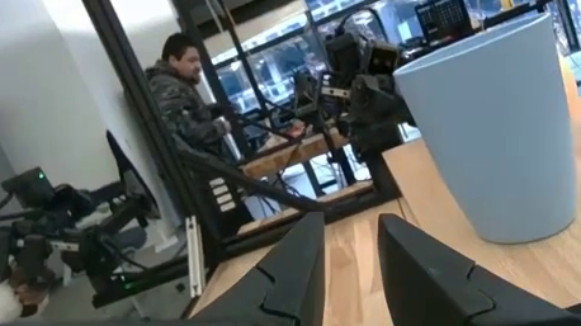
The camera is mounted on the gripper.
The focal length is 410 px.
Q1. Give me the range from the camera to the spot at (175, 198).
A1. 0.80 metres from the camera.

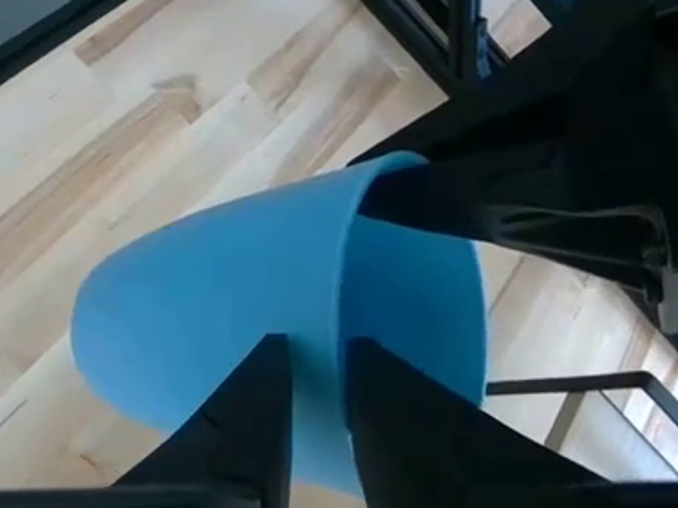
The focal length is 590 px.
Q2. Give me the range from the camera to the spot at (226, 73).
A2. 0.44 metres from the camera.

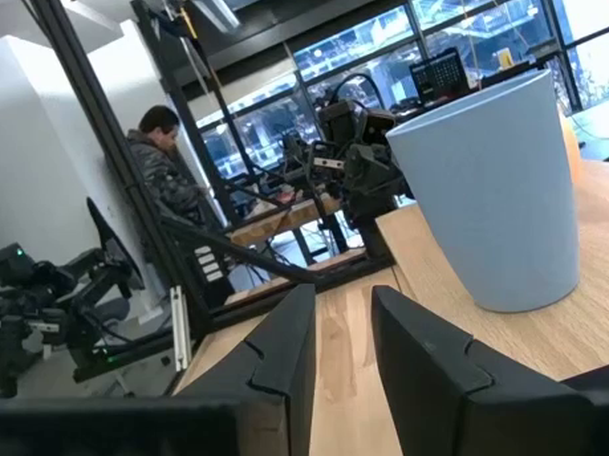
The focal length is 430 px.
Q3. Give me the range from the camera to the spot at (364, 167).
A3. 0.60 metres from the camera.

